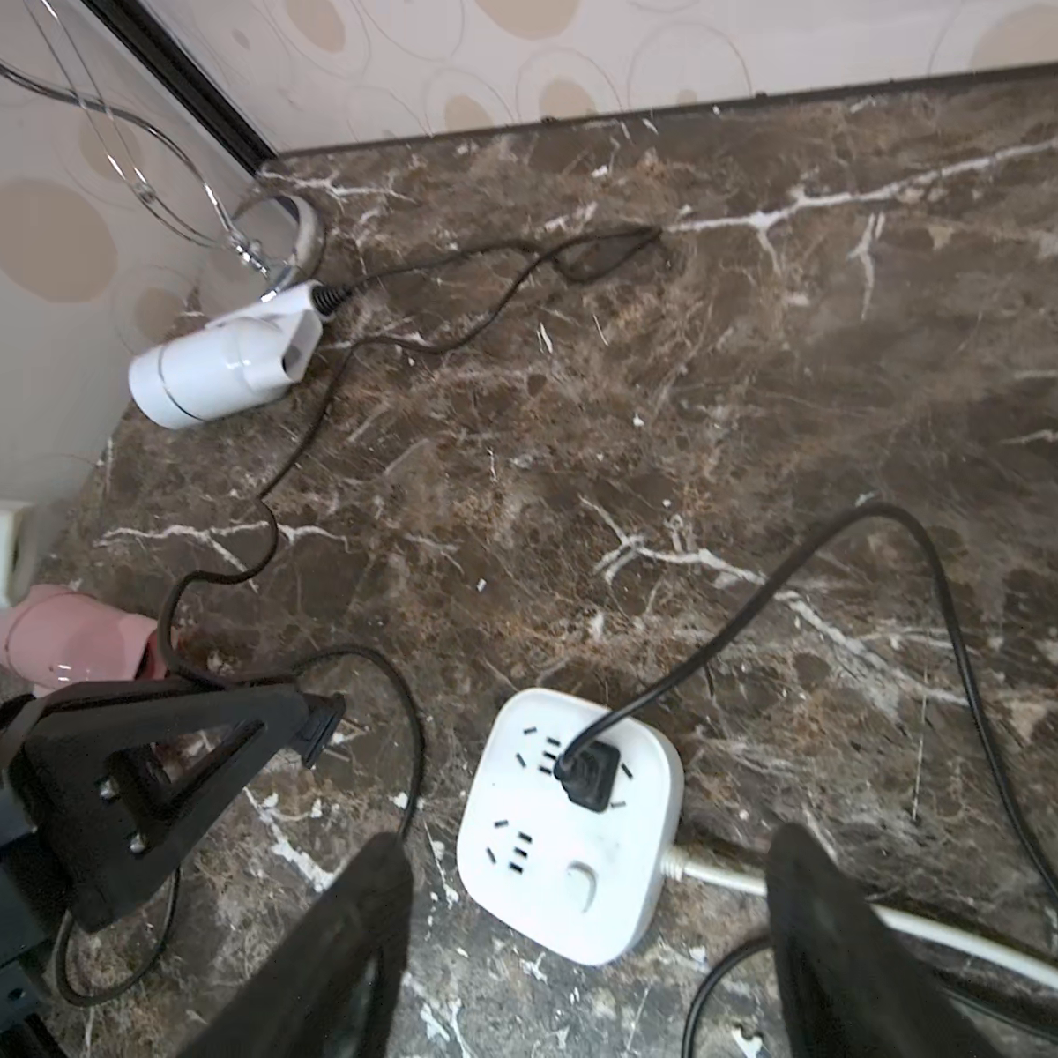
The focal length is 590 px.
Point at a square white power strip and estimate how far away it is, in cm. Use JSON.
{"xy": [561, 865], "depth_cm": 26.8}
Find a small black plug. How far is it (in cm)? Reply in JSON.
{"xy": [590, 773], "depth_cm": 27.0}
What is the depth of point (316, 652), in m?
0.404
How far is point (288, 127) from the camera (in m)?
0.669
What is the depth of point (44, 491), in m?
0.617
